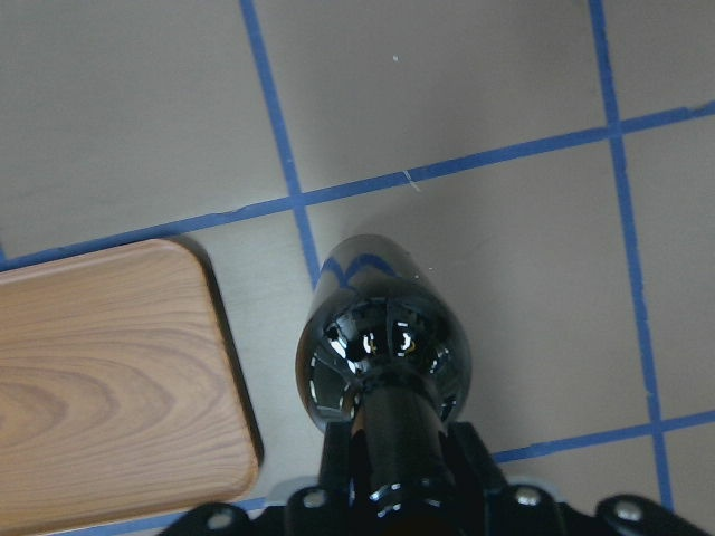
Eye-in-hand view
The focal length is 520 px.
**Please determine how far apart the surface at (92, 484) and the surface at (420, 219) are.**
The real-world distance between the surface at (92, 484) and the surface at (420, 219) is approximately 0.365 m.

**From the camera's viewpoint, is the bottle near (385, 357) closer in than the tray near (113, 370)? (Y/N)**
Y

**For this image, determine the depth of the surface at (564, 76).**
Along the camera's viewing axis, the surface at (564, 76) is 0.378 m out.

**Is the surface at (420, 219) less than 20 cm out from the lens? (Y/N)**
N

